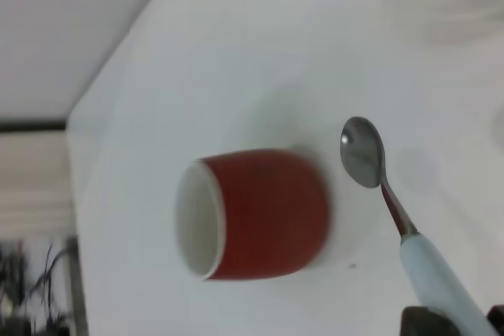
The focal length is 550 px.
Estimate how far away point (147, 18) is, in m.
0.642
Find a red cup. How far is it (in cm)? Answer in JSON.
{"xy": [252, 208], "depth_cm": 34.9}
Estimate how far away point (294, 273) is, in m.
0.428
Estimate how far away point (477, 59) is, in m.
0.287
